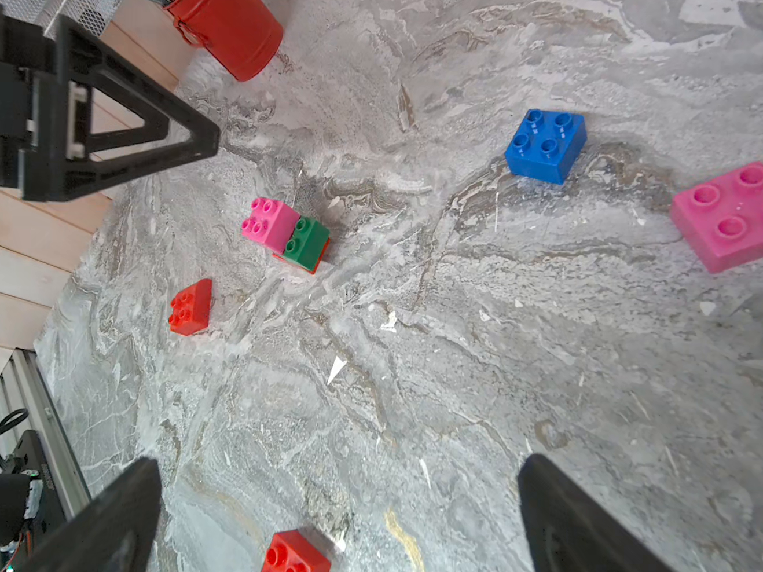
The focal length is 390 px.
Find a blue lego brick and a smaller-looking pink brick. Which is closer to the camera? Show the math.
Blue lego brick: pixel (547, 140), depth ≈ 22.0 cm
Smaller-looking pink brick: pixel (270, 225), depth ≈ 28.3 cm
Comparison: 22.0 < 28.3
Closer: blue lego brick
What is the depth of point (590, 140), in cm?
23.1
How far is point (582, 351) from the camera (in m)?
0.19
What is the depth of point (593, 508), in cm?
7.3
